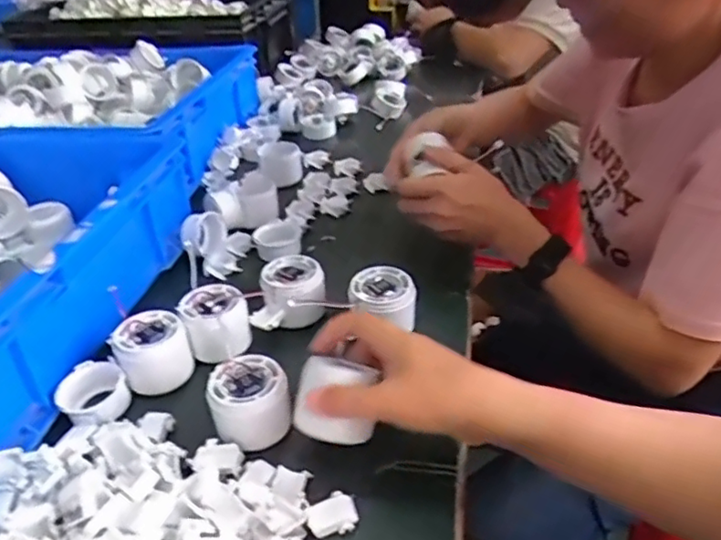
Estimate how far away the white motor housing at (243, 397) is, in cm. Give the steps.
Edges: (248, 354), (248, 451)
Actual span ≈ 7.5 cm
Apparent span = 451 − 354 = 97 px
Focal length ≈ 610 px
Depth = focal length × actual span / apparent span = 610 × 7.5 / 97 = 47.2 cm
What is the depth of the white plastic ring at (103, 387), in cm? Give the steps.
Edges: (54, 393), (131, 393)
Actual span ≈ 6.4 cm
Apparent span = 131 − 54 = 77 px
Depth = focal length × actual span / apparent span = 610 × 6.4 / 77 = 50.7 cm
